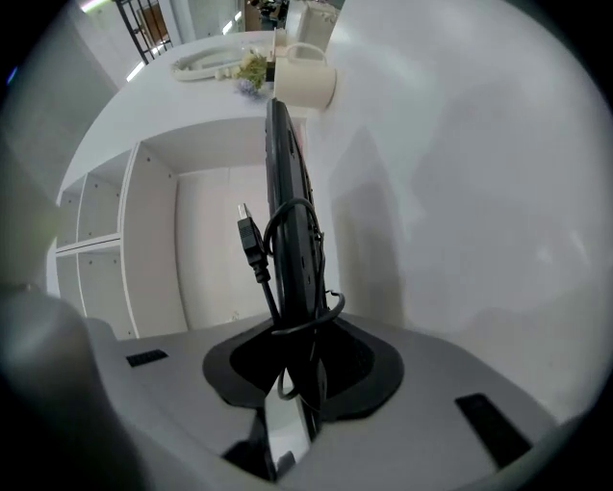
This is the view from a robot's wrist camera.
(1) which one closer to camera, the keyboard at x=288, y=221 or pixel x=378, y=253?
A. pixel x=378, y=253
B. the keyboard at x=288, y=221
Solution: B. the keyboard at x=288, y=221
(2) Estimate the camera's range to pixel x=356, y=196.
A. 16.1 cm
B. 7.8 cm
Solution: A. 16.1 cm
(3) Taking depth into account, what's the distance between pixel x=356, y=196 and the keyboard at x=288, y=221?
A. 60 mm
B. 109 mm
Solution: B. 109 mm
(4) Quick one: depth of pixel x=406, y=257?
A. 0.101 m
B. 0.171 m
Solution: A. 0.101 m
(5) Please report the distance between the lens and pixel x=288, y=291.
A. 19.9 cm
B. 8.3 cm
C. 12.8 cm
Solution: B. 8.3 cm
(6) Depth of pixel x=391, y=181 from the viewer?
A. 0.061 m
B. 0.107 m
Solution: B. 0.107 m
